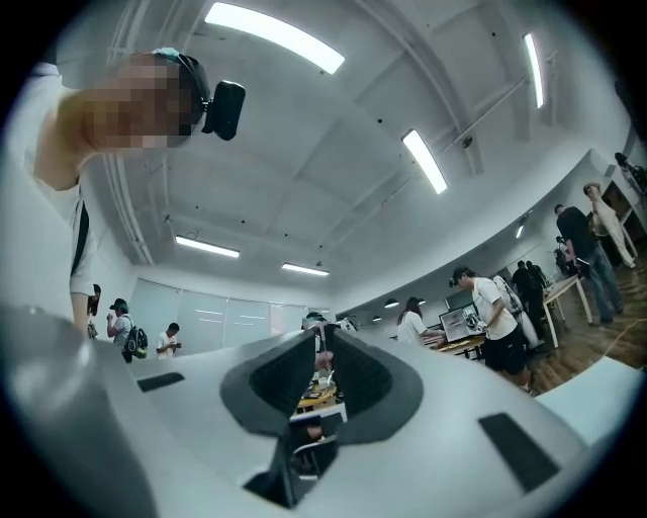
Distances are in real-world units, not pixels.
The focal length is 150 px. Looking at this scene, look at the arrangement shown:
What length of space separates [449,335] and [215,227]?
474.3 cm

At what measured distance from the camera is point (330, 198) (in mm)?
2927

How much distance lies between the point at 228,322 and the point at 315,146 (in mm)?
3860

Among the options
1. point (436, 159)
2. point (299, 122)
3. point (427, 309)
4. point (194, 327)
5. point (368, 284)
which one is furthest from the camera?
point (427, 309)

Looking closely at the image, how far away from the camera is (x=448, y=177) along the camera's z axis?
2.36 m

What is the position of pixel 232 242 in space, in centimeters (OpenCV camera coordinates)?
(-226.8, -35.4, 349.0)

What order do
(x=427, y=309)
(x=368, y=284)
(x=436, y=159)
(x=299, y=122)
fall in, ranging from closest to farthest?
1. (x=299, y=122)
2. (x=436, y=159)
3. (x=368, y=284)
4. (x=427, y=309)

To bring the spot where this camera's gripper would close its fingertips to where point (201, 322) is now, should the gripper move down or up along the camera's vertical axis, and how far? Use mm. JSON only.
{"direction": "down", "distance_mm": 1357}

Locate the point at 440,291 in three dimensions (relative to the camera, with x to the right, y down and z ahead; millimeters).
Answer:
(4686, 1414, 5139)

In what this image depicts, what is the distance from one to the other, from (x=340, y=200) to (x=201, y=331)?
400.2 cm

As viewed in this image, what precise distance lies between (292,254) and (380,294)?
8.373 ft

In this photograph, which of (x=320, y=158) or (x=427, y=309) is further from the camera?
(x=427, y=309)

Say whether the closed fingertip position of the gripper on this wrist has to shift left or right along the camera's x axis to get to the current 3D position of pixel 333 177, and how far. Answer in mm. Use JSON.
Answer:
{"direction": "right", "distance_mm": 193}

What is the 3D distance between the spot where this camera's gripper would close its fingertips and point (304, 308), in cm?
443.5

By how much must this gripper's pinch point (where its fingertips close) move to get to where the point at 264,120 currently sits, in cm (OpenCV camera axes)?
(-79.7, -192.4, 151.4)

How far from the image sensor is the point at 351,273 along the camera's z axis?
4.58 meters

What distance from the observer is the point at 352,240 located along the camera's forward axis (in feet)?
13.38

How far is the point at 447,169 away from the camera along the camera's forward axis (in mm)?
2220

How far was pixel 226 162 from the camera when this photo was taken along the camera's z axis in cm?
200.5

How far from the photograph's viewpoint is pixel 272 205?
9.498 ft

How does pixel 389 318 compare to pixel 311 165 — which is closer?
pixel 311 165

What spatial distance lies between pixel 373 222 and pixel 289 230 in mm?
2013

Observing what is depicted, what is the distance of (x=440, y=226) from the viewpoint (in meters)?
2.73

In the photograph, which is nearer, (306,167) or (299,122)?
(299,122)

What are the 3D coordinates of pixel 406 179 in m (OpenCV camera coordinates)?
(1.646, -1.504, 2.586)

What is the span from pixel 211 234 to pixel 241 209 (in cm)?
110.4

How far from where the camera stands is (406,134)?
1.23m
